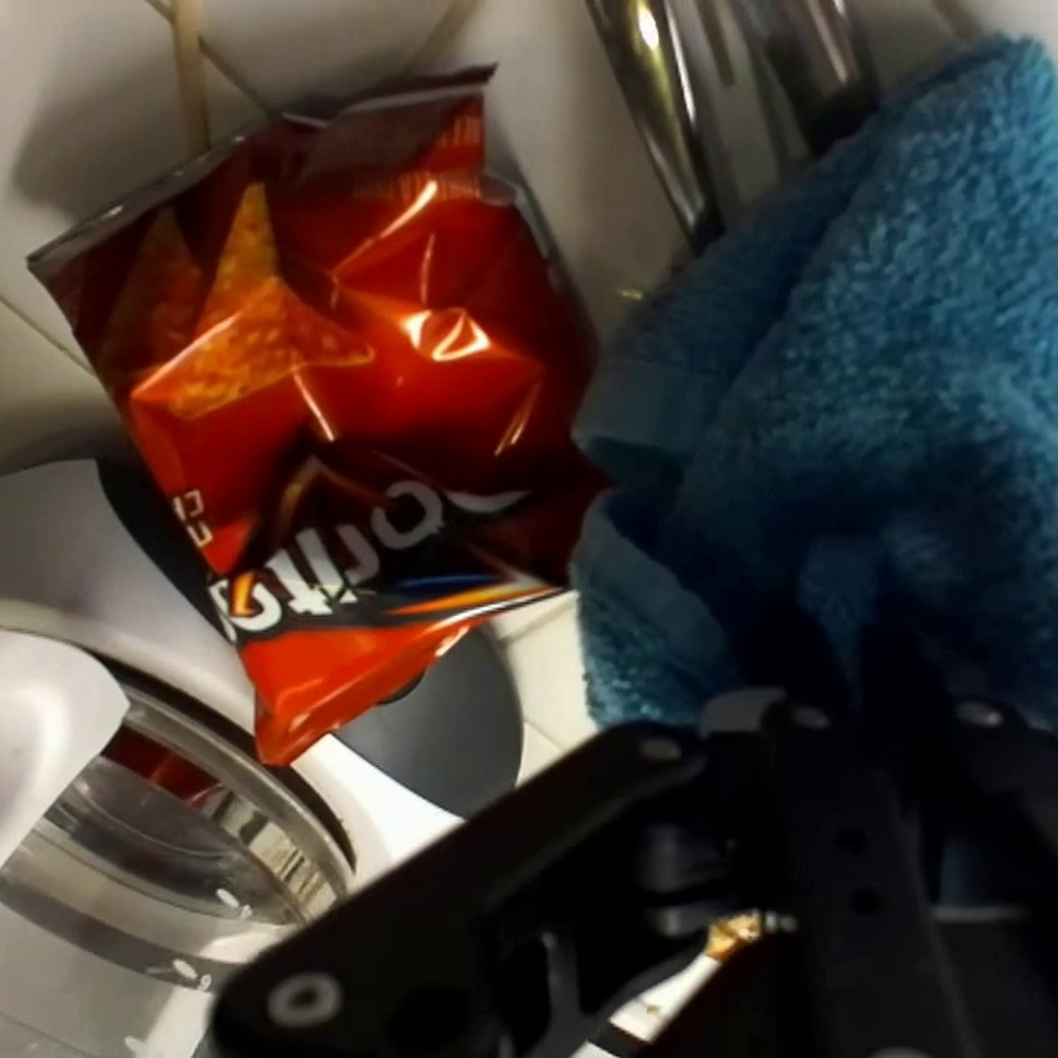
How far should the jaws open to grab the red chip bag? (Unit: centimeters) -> 8.8 cm.
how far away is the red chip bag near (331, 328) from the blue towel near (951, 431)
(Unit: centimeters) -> 11.9 cm.
